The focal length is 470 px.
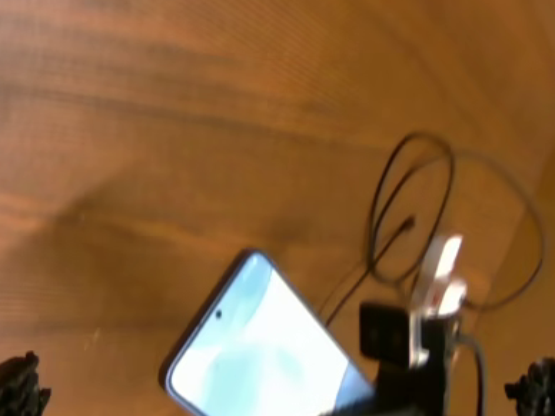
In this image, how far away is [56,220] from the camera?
261 millimetres

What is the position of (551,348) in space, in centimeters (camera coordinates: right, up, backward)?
(54.1, -27.7, -91.5)

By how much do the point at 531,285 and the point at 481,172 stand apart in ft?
1.277

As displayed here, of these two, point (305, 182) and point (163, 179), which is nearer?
point (163, 179)

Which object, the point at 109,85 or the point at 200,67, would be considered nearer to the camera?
the point at 109,85

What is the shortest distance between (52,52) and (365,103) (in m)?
0.283

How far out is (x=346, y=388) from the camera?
0.263 metres

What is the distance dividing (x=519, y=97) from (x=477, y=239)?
0.790 ft

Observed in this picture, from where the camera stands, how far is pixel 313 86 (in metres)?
0.378

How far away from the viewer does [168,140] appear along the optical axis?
0.976 ft

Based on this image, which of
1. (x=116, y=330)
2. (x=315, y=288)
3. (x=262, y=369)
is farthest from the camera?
(x=315, y=288)

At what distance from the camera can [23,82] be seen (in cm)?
22.7

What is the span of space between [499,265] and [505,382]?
9.49 inches

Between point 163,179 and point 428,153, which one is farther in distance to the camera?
point 428,153

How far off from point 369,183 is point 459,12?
20.8 cm

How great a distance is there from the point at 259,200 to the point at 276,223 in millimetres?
35

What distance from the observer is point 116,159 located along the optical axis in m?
0.276

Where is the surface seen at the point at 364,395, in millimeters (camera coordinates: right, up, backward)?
(51, -112, -274)

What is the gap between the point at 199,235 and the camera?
0.344 m

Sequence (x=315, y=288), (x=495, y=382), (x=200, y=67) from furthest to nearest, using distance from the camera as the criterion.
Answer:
(x=495, y=382)
(x=315, y=288)
(x=200, y=67)

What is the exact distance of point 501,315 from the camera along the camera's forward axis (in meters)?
0.984

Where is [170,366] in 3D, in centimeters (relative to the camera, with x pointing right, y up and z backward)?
(-4.3, -6.4, -18.4)

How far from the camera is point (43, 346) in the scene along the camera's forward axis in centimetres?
28.2
